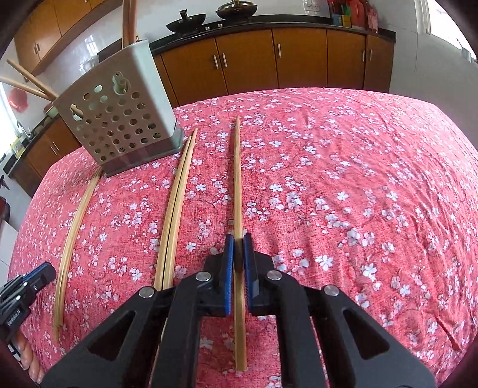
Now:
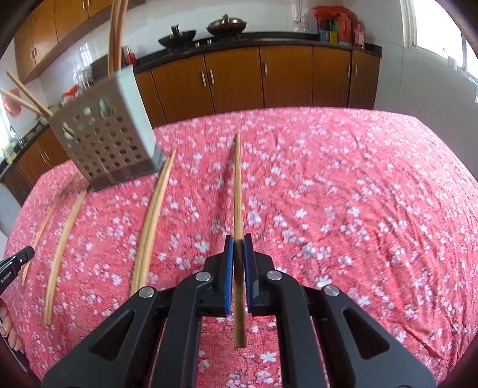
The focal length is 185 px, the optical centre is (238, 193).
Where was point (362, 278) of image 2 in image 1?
[403, 266]
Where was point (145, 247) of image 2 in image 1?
[169, 235]
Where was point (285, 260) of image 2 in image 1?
[331, 247]
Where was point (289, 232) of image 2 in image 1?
[332, 215]
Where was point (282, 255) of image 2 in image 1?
[326, 242]
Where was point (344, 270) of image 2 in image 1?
[388, 257]
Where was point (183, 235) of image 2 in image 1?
[214, 221]
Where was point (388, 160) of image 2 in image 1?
[416, 145]
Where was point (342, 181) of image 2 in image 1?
[377, 163]
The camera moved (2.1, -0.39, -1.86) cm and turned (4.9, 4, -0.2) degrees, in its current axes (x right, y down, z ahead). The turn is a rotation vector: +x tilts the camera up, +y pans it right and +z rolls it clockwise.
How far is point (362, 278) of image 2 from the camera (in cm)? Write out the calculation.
In image 1: (403, 266)
Lens distortion: too large to triangulate
Depth ≈ 11.2 cm
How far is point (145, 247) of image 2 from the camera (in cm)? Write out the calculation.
In image 1: (169, 235)
Lens distortion: too large to triangulate
Depth ≈ 15.3 cm
